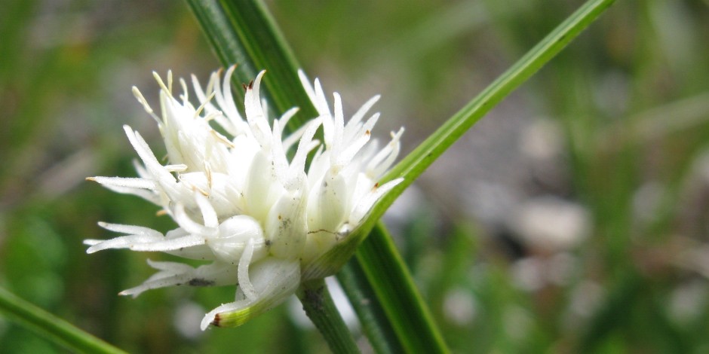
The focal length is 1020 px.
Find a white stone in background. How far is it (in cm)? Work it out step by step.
Position in the image: (550, 224)
Opposite edges: (511, 220), (590, 227)
Size in the image = sqrt((590 - 511)^2 + (227 - 220)^2) = 79 px
True size ≈ 1.4 cm
Depth = focal length * true size / size in the image = 1020 * 1.4 / 79 = 18.1 cm
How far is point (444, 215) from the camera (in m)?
0.178
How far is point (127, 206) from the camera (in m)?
0.119
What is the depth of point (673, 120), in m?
0.153
